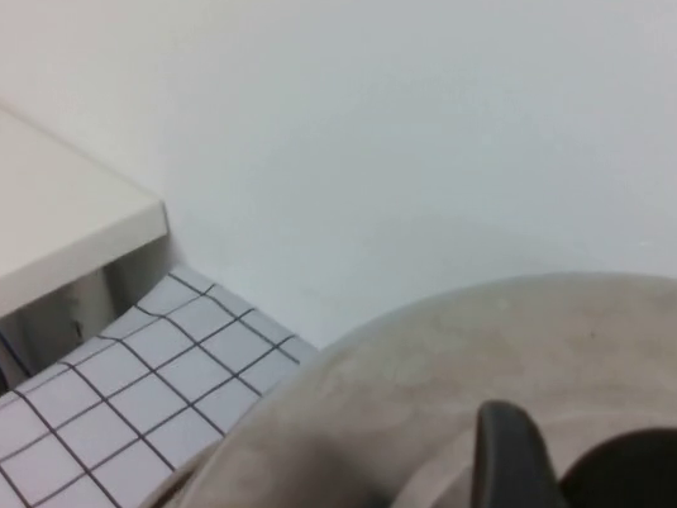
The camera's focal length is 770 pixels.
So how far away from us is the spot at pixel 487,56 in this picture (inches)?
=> 14.9in
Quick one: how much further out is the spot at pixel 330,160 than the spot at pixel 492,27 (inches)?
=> 5.1in
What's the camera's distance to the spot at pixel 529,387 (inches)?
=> 6.9in
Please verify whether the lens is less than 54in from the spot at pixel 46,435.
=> Yes
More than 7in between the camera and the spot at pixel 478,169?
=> Yes
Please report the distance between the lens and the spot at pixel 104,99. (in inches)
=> 27.1in
